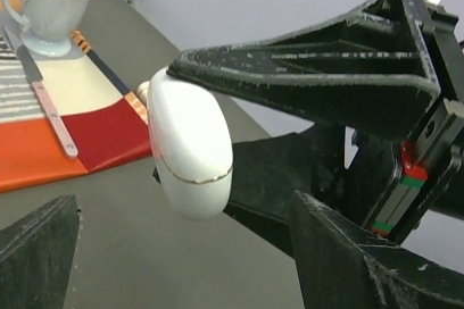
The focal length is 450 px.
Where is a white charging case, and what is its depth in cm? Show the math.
Pixel: (187, 122)
Edge pixels: (178, 79), (206, 218)
Size in the image = sqrt((206 - 178)^2 + (218 - 79)^2) = 142 px
Physical size ≈ 4.7 cm
Depth = focal length * physical size / size in the image = 450 * 4.7 / 142 = 14.9 cm
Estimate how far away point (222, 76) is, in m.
0.144
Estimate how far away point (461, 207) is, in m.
0.172
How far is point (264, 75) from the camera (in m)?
0.143
